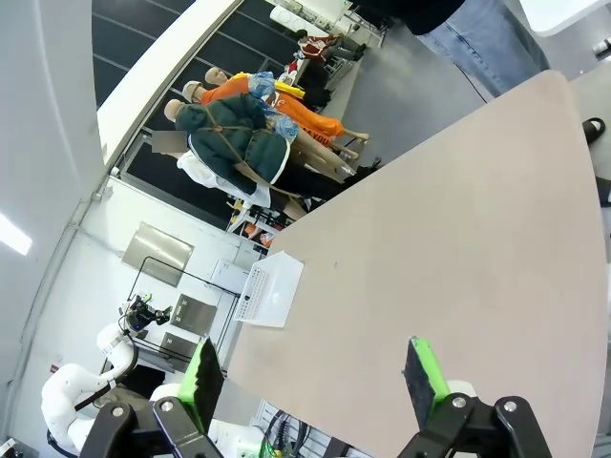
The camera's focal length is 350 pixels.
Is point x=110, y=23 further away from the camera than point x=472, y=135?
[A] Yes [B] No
A
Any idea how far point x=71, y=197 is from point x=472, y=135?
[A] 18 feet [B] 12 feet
B
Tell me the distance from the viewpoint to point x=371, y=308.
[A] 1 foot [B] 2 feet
B
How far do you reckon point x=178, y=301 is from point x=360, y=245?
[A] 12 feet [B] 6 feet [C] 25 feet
A
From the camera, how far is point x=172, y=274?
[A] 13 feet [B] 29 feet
A
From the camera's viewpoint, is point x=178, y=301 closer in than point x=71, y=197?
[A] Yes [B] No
B
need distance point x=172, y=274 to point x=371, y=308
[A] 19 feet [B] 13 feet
B
